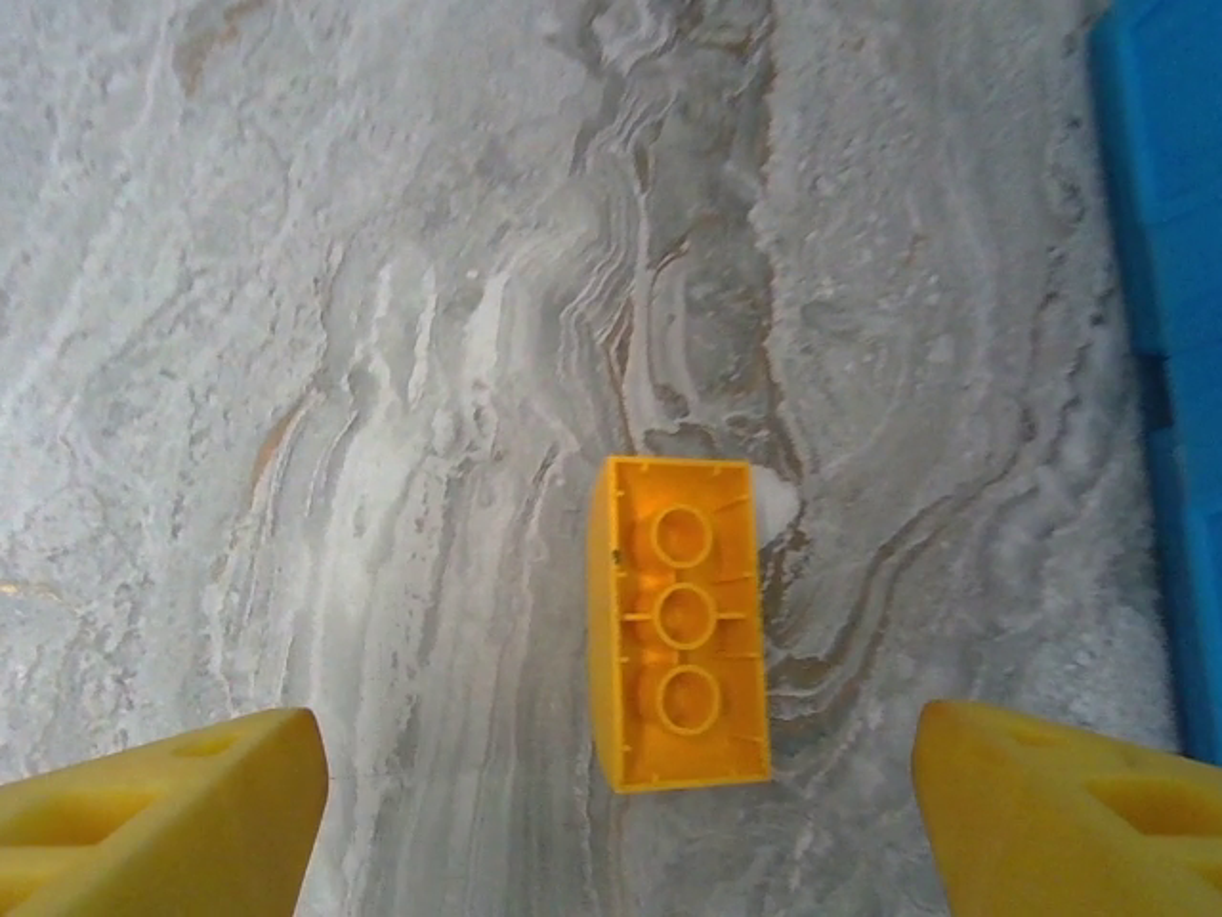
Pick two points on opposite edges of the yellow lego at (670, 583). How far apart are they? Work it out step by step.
Physical span ≈ 6.3 cm
Opposite edges: (663, 459), (684, 787)
Apparent span = √((684 - 663)² + (787 - 459)²) = 329 px
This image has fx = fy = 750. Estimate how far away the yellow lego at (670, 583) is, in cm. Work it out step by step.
Distance = focal length · physical span / apparent span = 750 · 6.3 / 329 = 14.4 cm
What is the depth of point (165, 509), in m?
0.146
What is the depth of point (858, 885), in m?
0.169
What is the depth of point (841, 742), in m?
0.176
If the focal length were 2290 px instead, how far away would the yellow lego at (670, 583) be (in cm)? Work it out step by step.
Distance = focal length · physical span / apparent span = 2290 · 6.3 / 329 = 43.9 cm
